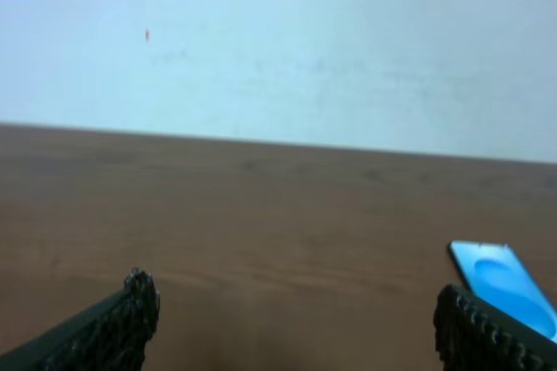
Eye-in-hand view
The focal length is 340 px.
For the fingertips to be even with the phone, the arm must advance 19.6 centimeters.
